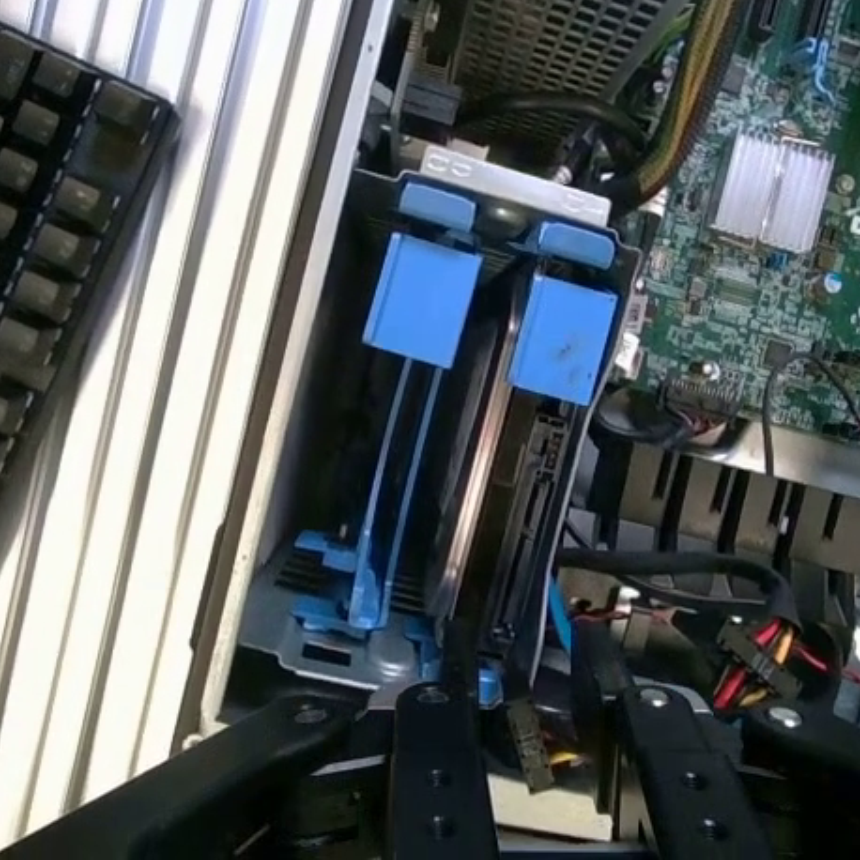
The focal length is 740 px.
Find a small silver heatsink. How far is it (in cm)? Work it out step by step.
Pixel: (774, 192)
Edge pixels: (758, 243), (788, 139)
Size in the image = sqrt((788 - 758)^2 + (243 - 139)^2) = 108 px
Real size: about 4.5 cm
Depth = focal length * real size / size in the image = 740 * 4.5 / 108 = 30.8 cm
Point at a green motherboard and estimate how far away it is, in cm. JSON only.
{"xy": [847, 243], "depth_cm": 32.1}
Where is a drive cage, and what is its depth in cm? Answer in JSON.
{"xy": [314, 645], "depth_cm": 18.7}
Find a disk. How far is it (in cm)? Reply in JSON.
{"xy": [519, 521], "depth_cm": 18.0}
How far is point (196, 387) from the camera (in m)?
0.32
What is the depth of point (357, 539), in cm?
20.3
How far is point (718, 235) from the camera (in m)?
0.31
